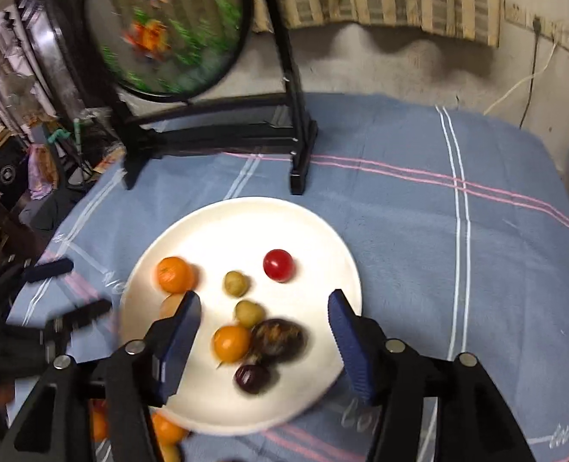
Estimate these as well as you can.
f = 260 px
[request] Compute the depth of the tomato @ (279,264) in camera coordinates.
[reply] ~25.5 centimeters
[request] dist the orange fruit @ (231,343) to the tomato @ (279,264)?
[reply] ~8.8 centimeters
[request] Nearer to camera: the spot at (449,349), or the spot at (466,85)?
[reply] The spot at (449,349)
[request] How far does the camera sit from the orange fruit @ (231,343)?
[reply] ~20.7 centimeters
